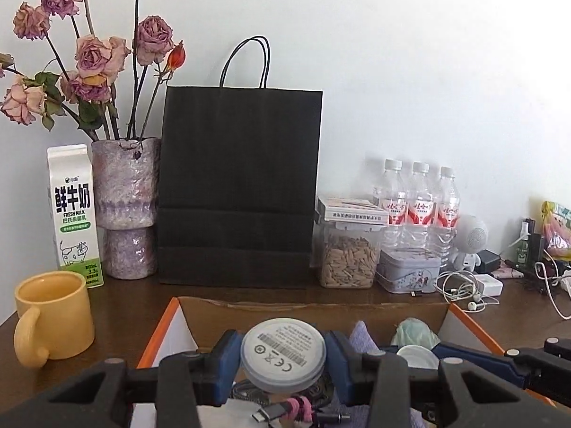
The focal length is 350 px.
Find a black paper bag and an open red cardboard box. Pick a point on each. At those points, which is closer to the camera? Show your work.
Black paper bag: pixel (240, 192), depth ≈ 54.7 cm
Open red cardboard box: pixel (315, 312), depth ≈ 38.2 cm
Depths: 38.2 < 54.7
Closer to the camera: open red cardboard box
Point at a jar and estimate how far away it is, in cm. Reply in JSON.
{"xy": [351, 253], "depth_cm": 58.3}
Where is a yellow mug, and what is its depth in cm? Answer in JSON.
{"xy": [53, 322], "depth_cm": 32.0}
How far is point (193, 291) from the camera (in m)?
0.56
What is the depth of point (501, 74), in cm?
62.1
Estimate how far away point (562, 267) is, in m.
0.68
